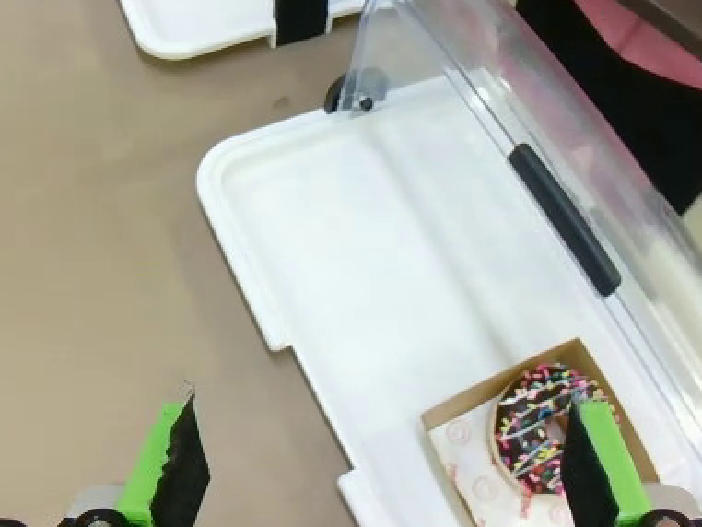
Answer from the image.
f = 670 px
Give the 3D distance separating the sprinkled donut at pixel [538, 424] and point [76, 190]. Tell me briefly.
About 40.8 centimetres apart.
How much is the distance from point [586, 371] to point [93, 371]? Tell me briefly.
Around 36.5 centimetres, point to point.
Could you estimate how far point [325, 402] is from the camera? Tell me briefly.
Around 45.6 centimetres.
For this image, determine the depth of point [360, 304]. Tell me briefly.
50.4 centimetres or so.
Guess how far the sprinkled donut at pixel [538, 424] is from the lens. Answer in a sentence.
The depth is 44.2 centimetres.
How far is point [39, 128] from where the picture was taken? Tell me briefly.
Looks like 54.5 centimetres.
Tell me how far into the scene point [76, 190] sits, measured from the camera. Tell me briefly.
Roughly 52.3 centimetres.
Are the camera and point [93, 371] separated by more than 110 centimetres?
no
